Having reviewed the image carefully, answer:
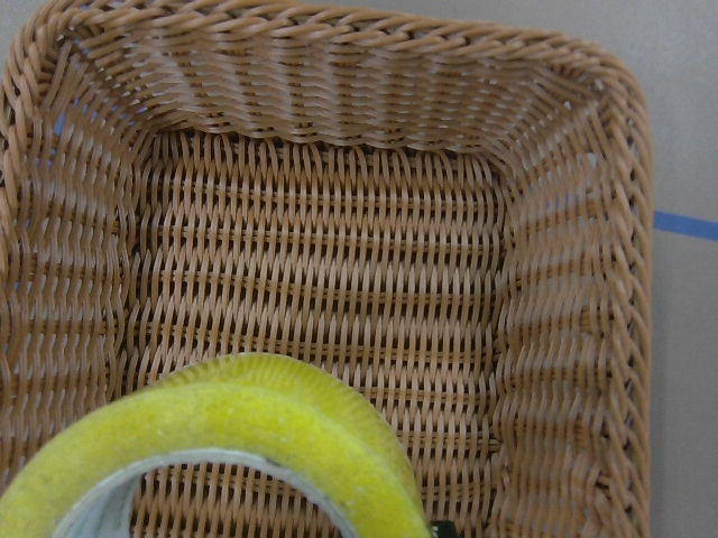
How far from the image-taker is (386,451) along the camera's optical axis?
0.404 ft

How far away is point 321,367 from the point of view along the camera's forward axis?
0.237m

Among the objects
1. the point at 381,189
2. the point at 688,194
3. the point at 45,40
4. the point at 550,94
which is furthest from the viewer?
the point at 688,194

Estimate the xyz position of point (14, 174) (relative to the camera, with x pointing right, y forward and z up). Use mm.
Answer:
(-122, 183, 34)

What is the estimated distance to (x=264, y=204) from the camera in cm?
24.5

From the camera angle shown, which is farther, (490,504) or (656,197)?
(656,197)

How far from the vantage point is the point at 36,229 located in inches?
7.60

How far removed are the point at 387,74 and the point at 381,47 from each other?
0.047 feet

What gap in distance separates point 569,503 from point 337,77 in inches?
7.57

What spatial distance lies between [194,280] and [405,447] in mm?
120

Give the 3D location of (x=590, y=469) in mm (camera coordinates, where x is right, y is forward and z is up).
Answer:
(86, 194, -74)

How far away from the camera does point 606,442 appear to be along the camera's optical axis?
0.623 ft

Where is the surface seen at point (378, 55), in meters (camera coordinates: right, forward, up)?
(0.008, 0.206, 0.085)

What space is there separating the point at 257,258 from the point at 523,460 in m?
0.146

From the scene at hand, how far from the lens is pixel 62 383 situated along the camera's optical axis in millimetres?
205

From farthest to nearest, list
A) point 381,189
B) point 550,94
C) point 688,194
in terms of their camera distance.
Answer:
point 688,194
point 381,189
point 550,94

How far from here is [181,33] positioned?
0.663 ft

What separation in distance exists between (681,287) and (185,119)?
0.836ft

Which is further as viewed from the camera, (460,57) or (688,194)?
(688,194)

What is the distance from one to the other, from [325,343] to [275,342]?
23 mm

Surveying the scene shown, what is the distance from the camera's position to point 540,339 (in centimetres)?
22.2

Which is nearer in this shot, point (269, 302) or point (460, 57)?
point (460, 57)

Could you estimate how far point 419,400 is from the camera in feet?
0.772
